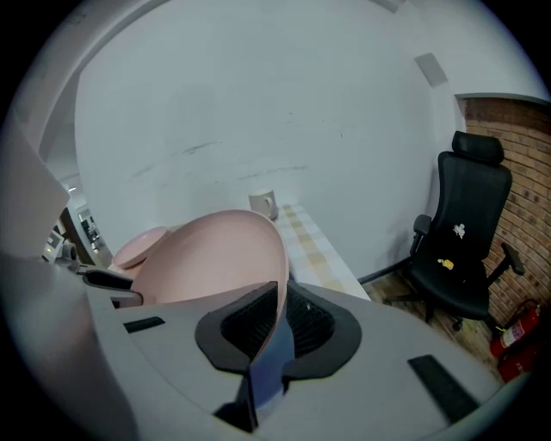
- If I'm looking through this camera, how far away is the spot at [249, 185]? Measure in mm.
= 488
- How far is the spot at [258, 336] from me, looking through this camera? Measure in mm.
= 70
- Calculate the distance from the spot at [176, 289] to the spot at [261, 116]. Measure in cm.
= 53.5
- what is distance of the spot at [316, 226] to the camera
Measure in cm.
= 34.5
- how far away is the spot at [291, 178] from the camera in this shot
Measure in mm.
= 496
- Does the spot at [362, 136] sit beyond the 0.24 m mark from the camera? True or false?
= true
